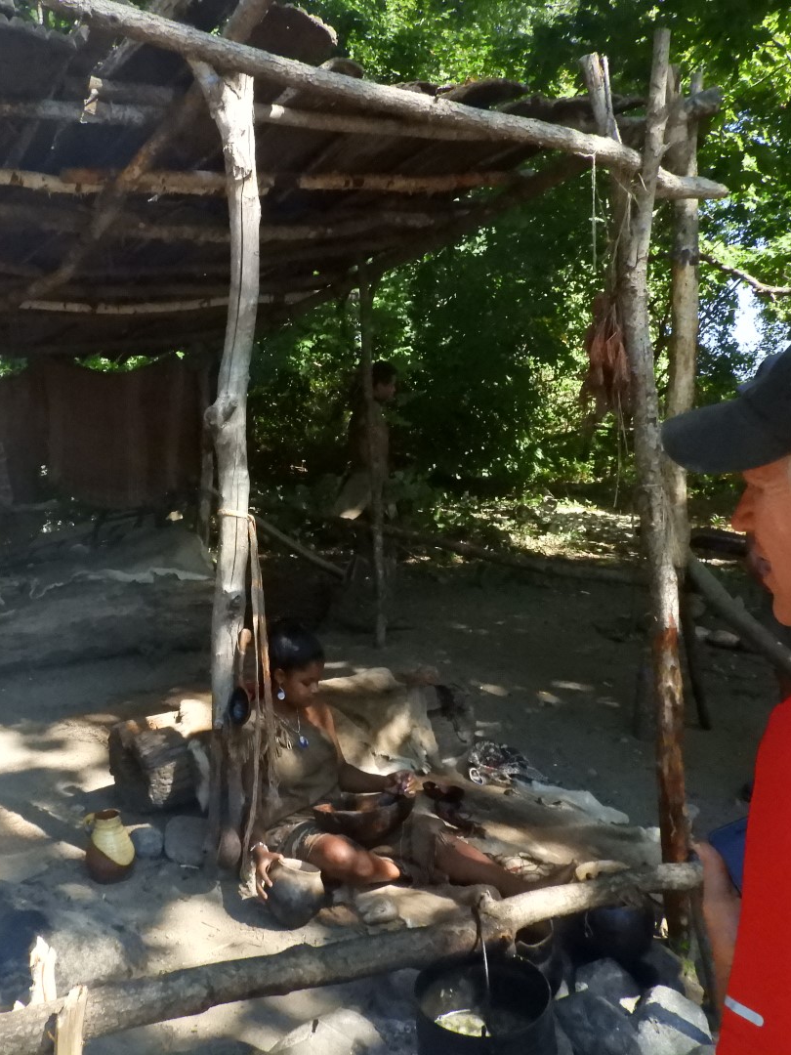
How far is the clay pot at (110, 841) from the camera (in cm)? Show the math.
Edges: (110, 808), (110, 883)
True size ≈ 24.3 cm
Size in the image = 883 - 808 = 75 px
Focal length ≈ 970 px
Distance from the camera = focal length · true size / size in the image = 970 · 24.3 / 75 = 314.3 cm
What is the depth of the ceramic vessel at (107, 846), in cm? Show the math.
Edges: (110, 808), (110, 883)
True size ≈ 24.2 cm
Size in the image = 883 - 808 = 75 px
Distance from the camera = focal length · true size / size in the image = 970 · 24.2 / 75 = 313.0 cm
